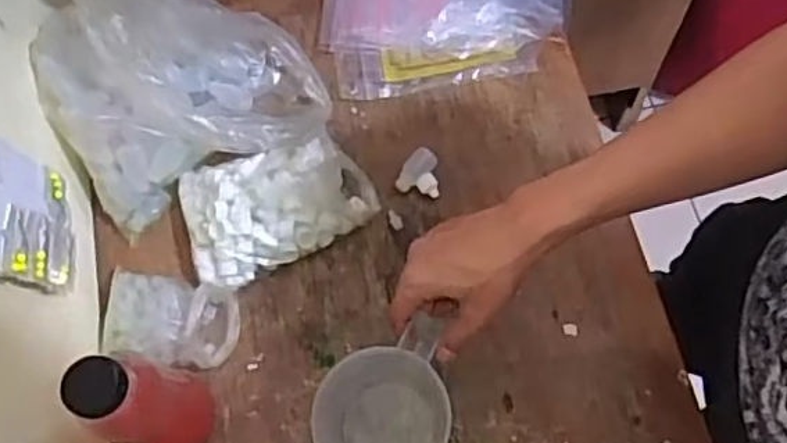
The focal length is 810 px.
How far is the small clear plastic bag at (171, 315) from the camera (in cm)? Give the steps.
Endpoints: (105, 308), (239, 335)
Physical span ≈ 12.2 cm
Span in pixels = √((239 - 105)² + (335 - 308)²) = 137 px
Distance from the camera = focal length · physical span / span in pixels = 810 · 12.2 / 137 = 72.1 cm
